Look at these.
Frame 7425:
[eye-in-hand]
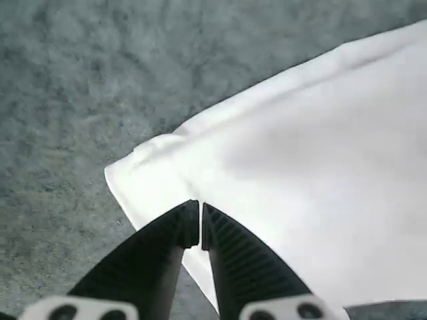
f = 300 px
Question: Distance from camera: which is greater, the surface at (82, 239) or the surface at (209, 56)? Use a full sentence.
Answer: Depth comparison of the surface at (82, 239) and the surface at (209, 56): the farther is the surface at (82, 239).

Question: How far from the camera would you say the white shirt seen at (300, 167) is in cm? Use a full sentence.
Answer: The depth of the white shirt seen at (300, 167) is 16.3 centimetres.

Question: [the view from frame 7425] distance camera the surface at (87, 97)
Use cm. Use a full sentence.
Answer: The z-distance from the camera to the surface at (87, 97) is 15.7 centimetres.

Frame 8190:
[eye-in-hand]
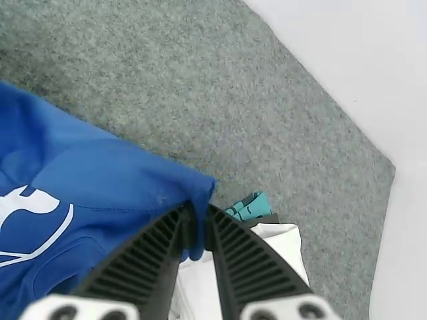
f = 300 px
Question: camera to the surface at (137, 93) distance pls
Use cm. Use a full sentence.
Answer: The distance between the camera and the surface at (137, 93) comes out to 32.7 centimetres.

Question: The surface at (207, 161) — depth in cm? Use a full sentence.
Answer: Along the camera's viewing axis, the surface at (207, 161) is 36.4 centimetres out.

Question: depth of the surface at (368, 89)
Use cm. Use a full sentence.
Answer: The distance between the lens and the surface at (368, 89) is 48.0 centimetres.

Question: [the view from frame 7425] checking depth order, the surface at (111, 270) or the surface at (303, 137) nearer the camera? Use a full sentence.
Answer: From the camera's viewpoint, the closer of the surface at (111, 270) and the surface at (303, 137) is the surface at (111, 270).

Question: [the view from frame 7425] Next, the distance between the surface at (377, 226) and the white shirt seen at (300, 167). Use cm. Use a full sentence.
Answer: Going straight from the surface at (377, 226) to the white shirt seen at (300, 167) covers 6.4 centimetres.

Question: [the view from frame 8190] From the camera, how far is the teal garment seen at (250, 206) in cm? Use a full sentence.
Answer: The teal garment seen at (250, 206) appears at a camera distance of 37.6 centimetres.

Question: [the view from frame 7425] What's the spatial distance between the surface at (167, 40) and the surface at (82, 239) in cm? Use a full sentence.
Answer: The actual distance between the surface at (167, 40) and the surface at (82, 239) is close to 14.4 centimetres.

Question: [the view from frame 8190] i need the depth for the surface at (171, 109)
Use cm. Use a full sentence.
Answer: Along the camera's viewing axis, the surface at (171, 109) is 34.8 centimetres out.

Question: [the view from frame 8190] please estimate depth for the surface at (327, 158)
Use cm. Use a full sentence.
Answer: The distance from the camera to the surface at (327, 158) is 49.7 centimetres.

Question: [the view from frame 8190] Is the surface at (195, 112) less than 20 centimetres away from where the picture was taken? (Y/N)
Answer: N

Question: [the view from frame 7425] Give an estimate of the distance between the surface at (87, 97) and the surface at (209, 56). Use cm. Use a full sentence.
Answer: A straight line from the surface at (87, 97) to the surface at (209, 56) would be 6.7 centimetres long.

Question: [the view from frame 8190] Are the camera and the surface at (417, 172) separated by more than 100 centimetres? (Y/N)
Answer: N

